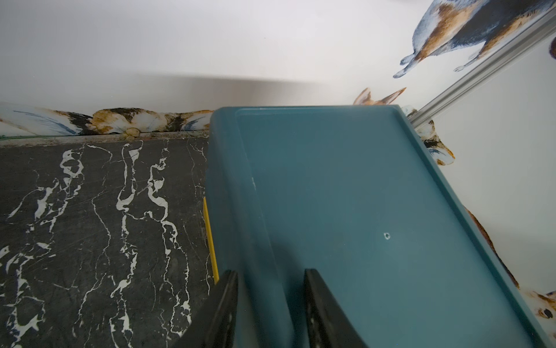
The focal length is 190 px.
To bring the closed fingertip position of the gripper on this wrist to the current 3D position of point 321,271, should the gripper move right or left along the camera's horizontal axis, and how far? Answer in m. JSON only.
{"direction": "right", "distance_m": 0.025}

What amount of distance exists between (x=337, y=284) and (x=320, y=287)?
0.086 feet

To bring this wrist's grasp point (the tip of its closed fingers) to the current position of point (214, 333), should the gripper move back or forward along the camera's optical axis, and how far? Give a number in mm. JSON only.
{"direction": "back", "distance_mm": 35}

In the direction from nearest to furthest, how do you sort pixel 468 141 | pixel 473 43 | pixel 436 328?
1. pixel 436 328
2. pixel 473 43
3. pixel 468 141

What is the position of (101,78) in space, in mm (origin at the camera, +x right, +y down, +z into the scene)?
(-223, -112, 255)

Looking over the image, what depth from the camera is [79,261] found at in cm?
23.7

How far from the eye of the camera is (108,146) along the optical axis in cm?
30.2

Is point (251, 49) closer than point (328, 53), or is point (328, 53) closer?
point (251, 49)

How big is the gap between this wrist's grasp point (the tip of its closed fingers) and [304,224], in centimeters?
3.1

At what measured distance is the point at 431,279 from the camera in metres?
0.124

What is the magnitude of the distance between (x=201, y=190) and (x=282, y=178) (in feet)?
0.780

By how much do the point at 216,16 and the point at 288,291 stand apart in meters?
0.271

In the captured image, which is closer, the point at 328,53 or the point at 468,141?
the point at 328,53

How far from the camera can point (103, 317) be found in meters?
0.224

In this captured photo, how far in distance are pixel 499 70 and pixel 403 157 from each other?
0.579 metres

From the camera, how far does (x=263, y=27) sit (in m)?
0.254

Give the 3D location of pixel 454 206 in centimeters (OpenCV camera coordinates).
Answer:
(14.8, 2.8, 15.8)

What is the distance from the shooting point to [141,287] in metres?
0.246

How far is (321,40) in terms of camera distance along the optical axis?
0.961ft

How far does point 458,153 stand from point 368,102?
0.338 m

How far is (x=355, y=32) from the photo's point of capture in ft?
0.990

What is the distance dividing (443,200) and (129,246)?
354 millimetres

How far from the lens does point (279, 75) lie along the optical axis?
32.9cm

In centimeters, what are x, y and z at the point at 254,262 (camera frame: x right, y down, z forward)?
(-0.8, 3.9, 8.9)

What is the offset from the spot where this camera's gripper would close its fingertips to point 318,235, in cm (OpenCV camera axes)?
(2.6, -1.6, 1.3)

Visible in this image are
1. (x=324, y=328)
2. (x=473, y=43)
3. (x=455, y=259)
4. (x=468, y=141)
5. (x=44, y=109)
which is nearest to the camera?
(x=324, y=328)

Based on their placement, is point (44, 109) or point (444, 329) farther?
point (44, 109)
